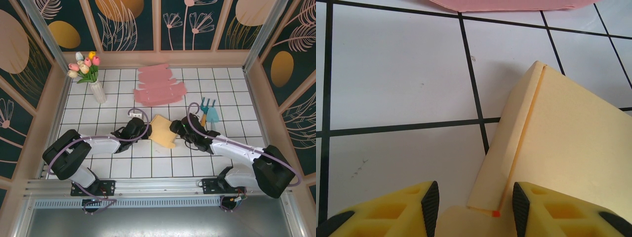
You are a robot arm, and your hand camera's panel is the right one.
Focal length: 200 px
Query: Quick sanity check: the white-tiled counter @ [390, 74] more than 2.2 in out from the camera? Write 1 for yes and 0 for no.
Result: 1
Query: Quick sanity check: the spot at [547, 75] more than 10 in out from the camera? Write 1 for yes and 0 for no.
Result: 0
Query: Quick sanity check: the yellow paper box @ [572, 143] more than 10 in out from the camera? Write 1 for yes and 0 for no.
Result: 0
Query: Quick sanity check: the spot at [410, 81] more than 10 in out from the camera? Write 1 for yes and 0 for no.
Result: 0
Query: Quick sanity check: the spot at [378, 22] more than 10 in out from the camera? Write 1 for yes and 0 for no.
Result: 0
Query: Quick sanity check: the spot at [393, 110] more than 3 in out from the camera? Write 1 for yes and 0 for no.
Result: 1
